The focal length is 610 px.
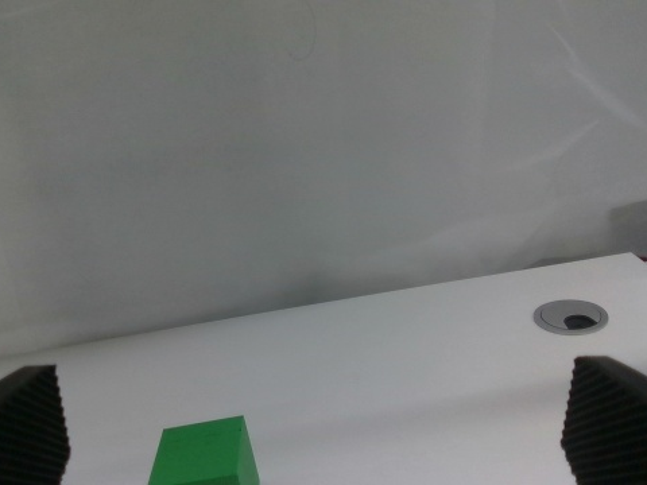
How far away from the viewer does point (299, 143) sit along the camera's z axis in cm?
56.7

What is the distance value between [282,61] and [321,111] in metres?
0.057

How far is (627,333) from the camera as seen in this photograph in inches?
19.01

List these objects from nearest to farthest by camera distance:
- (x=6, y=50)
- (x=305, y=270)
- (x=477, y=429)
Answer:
(x=477, y=429)
(x=6, y=50)
(x=305, y=270)

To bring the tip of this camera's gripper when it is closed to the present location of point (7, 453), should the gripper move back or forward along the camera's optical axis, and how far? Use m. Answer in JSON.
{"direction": "back", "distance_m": 0.023}

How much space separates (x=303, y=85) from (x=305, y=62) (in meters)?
0.020

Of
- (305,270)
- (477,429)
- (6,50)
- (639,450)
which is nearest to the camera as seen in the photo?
(639,450)

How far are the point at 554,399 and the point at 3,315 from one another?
497mm

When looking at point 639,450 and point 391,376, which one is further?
point 391,376

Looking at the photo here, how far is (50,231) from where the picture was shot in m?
0.559

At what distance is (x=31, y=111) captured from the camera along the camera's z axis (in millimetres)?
520

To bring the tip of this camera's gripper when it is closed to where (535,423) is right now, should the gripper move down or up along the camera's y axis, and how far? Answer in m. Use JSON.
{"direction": "down", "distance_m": 0.084}

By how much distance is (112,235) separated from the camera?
570mm

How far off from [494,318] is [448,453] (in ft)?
0.570

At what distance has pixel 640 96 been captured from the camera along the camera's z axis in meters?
0.615

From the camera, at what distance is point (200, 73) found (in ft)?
1.744

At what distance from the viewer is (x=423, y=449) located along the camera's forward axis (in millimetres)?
392

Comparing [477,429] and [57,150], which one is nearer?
[477,429]

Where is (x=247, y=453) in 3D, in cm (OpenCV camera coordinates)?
(-4.4, 12.3, 35.3)

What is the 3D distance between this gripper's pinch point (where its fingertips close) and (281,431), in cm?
32.7

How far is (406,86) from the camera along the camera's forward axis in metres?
0.565

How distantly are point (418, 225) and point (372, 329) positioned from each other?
0.130 m

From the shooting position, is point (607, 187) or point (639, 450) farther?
point (607, 187)

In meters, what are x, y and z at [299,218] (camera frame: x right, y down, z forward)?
(-0.023, -0.023, 0.593)

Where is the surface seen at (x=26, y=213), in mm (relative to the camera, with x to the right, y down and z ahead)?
(-275, -27, 550)

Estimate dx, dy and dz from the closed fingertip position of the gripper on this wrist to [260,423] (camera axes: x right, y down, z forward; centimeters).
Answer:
(-4.6, 9.9, 32.2)

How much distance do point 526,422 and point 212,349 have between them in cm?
27.8
